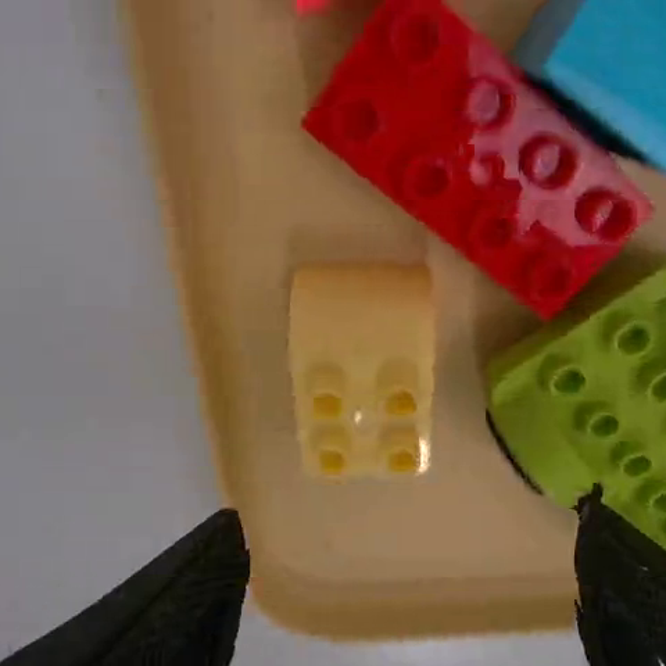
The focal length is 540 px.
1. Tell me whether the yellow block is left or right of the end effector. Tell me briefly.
Looks like left.
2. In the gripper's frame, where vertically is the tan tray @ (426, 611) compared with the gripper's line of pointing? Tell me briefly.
Target offset 9.3 cm down.
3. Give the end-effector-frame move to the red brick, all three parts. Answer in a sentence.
Move the gripper 1.2 cm right, 5.9 cm up and 3.7 cm forward.
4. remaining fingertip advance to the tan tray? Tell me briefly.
Looks like 5.5 cm.
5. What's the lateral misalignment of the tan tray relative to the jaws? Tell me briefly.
Should be 0.6 cm right.
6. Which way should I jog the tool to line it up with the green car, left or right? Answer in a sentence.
I'd say right.
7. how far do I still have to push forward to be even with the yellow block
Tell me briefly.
4.0 cm.
